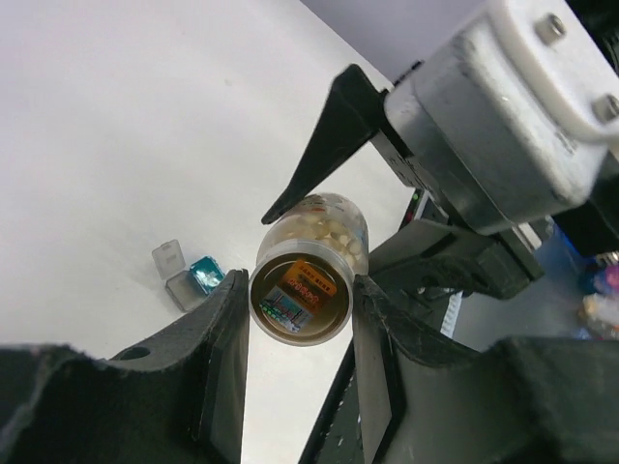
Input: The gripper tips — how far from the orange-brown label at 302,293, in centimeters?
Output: 0.8
